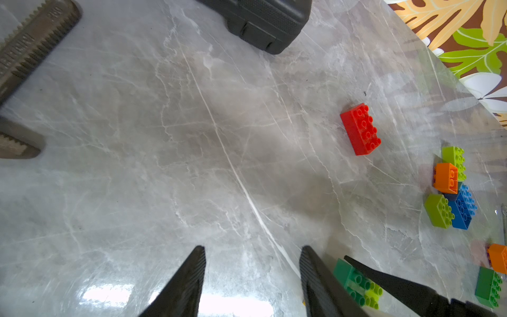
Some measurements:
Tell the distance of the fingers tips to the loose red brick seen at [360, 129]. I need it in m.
0.235 metres.

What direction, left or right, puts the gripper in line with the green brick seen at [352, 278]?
Right.

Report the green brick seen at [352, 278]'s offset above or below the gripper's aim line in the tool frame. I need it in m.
Down by 0.107 metres.

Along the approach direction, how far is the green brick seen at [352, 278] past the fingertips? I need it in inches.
2.0 inches.

